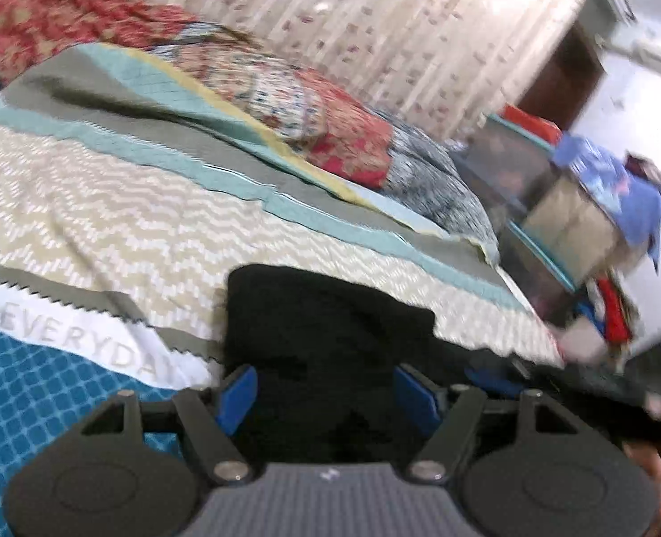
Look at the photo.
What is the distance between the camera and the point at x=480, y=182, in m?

approximately 1.303 meters

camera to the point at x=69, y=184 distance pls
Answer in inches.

approximately 10.5 inches

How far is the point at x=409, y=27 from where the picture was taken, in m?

approximately 1.150 meters

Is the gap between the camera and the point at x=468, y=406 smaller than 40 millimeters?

no

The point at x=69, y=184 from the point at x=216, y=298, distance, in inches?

approximately 8.5 inches

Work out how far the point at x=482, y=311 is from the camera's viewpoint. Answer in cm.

approximately 62.8 centimeters

